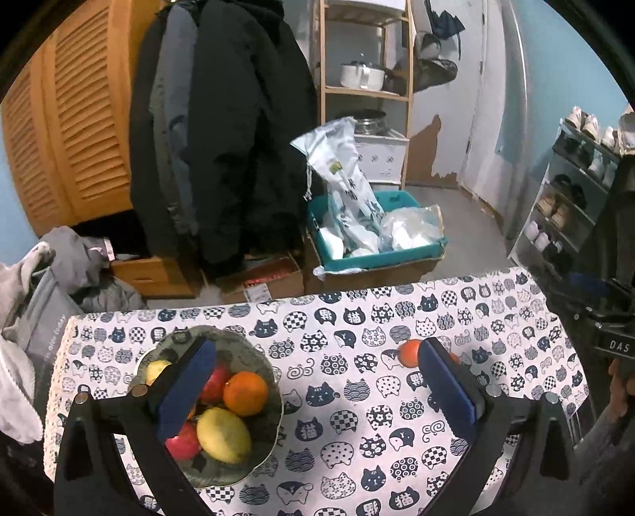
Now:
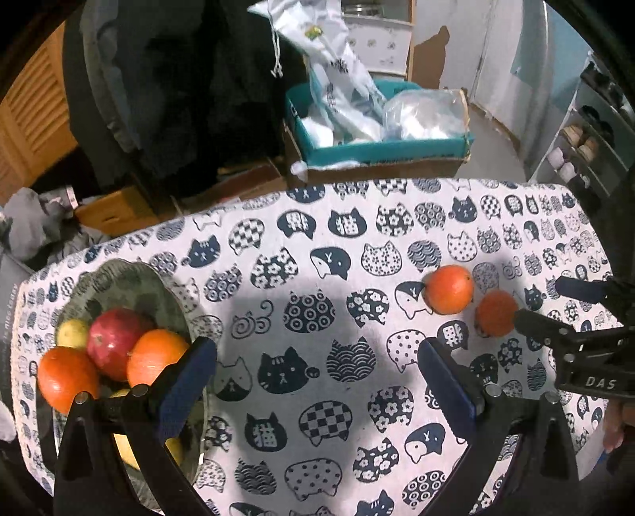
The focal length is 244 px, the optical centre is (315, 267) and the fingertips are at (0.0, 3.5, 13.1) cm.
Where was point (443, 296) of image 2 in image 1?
[410, 357]
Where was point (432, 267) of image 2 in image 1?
[404, 341]
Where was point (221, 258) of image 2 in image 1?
[278, 333]
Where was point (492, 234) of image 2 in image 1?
[449, 317]
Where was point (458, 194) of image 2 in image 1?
[425, 293]
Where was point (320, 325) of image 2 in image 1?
[340, 371]
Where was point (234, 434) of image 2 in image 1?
[287, 434]
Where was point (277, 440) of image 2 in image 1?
[316, 432]
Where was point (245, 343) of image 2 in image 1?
[297, 381]
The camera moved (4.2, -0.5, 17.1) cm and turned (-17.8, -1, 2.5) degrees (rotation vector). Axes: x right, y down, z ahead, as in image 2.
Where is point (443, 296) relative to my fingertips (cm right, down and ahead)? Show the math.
Match in image 1: (410, 357)
Lens distortion: noticeable, but triangulation still works here
Without the rotation = (410, 357) rotated by (17.8, 1, -2.5) degrees = (411, 274)
Parallax in x = 411 - 443 = -32 px
Pixels from centre = 411 - 315 = 96 px
Depth = (focal length * move right - pixels from centre * move ahead) / parallax = (244 * 4.2 - 96 * 17.1) / (-32) = (1024.8 - 1641.6) / (-32) = -616.8 / (-32) = 19.3 cm
Right of the camera: about 11.2 cm
Down from the camera: about 2.5 cm
Offset = (right, down, depth) - fingertips = (11.2, 2.5, 19.3) - (0.0, 3.5, 13.1) = (11.2, -1.0, 6.2) cm
Would the fingertips close on that exact spot? no
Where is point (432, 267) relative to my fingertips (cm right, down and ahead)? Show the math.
Match in image 1: (404, 341)
Lens distortion: small
Without the rotation = (404, 341) rotated by (17.8, 1, -2.5) degrees = (407, 259)
Parallax in x = 407 - 432 = -25 px
Pixels from centre = 407 - 315 = 92 px
Depth = (focal length * move right - pixels from centre * move ahead) / parallax = (244 * 4.2 - 92 * 17.1) / (-25) = (1024.8 - 1573.2) / (-25) = -548.4 / (-25) = 21.9 cm
Right of the camera: about 11.4 cm
Down from the camera: about 0.0 cm
Offset = (right, down, depth) - fingertips = (11.4, 0.0, 21.9) - (0.0, 3.5, 13.1) = (11.4, -3.5, 8.8) cm
Would the fingertips close on that exact spot? no
